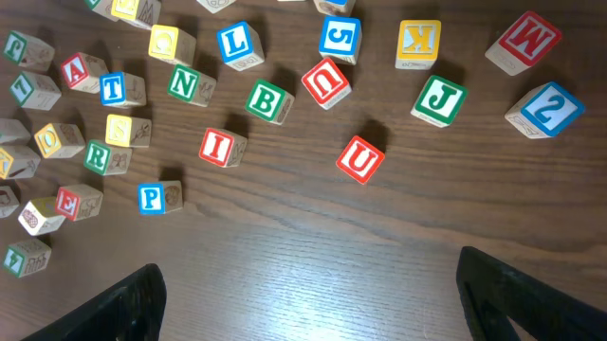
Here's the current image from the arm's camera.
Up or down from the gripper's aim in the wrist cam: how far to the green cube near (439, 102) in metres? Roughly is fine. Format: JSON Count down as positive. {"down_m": -0.02}
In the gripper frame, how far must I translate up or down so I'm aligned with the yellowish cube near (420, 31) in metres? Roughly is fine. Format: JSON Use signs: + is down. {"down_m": -0.07}
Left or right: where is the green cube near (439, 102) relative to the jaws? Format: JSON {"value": "right"}
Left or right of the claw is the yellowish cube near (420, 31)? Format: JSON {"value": "right"}
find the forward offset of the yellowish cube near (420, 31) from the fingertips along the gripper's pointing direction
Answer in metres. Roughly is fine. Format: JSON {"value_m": 0.19}
